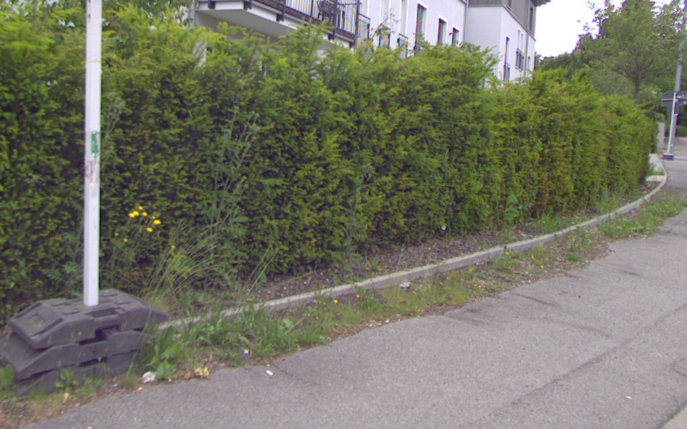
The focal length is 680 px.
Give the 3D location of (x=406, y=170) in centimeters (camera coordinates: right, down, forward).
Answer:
(60, -42, 670)

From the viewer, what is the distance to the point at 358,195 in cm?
602

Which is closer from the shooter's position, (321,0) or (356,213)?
(356,213)

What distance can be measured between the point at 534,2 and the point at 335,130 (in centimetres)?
4120

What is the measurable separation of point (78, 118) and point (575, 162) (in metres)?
7.77

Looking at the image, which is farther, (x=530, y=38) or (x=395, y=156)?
(x=530, y=38)

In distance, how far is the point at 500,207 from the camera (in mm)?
8374

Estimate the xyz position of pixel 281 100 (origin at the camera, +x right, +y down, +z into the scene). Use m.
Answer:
(-0.49, -0.87, 5.36)

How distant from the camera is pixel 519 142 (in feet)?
28.9

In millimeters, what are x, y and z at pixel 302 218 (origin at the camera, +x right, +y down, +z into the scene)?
(-339, 29, 5549)

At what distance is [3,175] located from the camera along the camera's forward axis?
12.7 ft

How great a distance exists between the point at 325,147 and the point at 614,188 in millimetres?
8959

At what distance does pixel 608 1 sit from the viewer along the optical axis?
17.2 m

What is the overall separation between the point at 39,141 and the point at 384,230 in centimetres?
356

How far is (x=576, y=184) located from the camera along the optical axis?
1007cm

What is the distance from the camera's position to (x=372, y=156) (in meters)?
6.13

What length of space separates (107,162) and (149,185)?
375mm

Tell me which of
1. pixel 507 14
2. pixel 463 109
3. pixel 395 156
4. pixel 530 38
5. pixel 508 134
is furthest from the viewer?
pixel 530 38

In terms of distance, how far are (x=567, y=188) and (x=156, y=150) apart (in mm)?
6773

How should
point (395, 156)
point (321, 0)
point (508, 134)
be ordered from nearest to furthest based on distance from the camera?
point (395, 156) → point (508, 134) → point (321, 0)

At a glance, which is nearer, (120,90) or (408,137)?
(120,90)

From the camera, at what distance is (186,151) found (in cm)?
482

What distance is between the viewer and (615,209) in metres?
11.1
